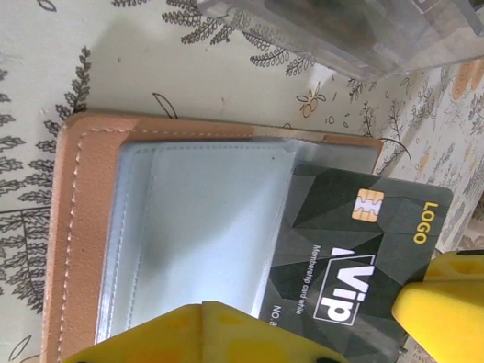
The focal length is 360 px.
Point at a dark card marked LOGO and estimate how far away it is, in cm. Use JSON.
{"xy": [344, 288], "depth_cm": 13.0}
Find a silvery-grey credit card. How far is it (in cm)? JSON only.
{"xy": [359, 234], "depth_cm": 12.5}
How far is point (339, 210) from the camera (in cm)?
12.4
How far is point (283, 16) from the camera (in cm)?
8.9
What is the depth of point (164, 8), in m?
0.08
